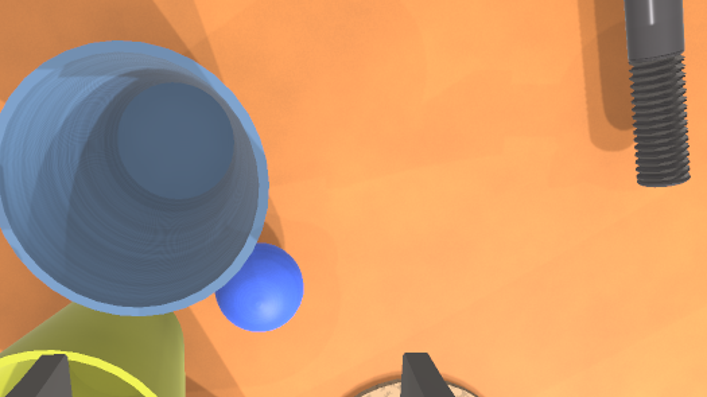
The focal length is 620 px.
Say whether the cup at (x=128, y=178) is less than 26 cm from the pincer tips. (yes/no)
Yes.

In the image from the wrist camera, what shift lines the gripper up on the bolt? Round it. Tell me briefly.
16 cm to the right and 7 cm up.

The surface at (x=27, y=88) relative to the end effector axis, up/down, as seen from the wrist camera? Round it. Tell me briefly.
Nudge it 7 cm up.

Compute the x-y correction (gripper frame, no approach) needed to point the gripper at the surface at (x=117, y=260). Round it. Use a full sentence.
The offset is 4 cm to the left and 1 cm up.

